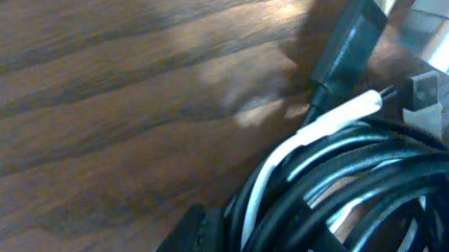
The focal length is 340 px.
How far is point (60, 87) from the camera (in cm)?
8.2
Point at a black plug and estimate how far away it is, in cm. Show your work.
Pixel: (369, 5)
Edges: (332, 32), (371, 52)
Size in pixels = sqrt((371 - 332)^2 + (52 - 32)^2) = 44 px
True size: about 1.4 cm
Depth = focal length * true size / size in pixels = 340 * 1.4 / 44 = 10.8 cm
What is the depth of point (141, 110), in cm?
8.9
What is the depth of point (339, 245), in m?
0.068
